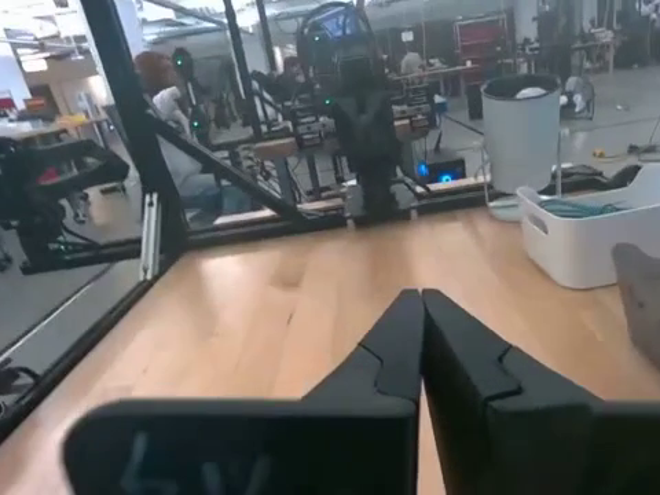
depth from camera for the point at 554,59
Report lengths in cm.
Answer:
340 cm.
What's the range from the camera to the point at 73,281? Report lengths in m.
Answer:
0.76 m.
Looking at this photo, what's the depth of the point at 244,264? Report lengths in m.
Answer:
0.70 m.
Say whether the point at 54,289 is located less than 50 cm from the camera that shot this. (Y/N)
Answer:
N.
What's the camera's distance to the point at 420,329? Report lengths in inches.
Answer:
3 in.
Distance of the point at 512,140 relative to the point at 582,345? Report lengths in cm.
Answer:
33 cm.
